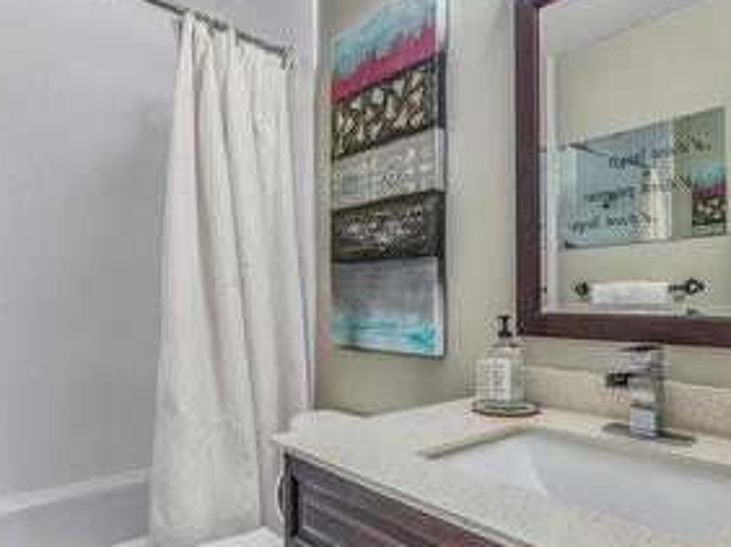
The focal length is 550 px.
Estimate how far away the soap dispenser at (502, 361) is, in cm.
124.0
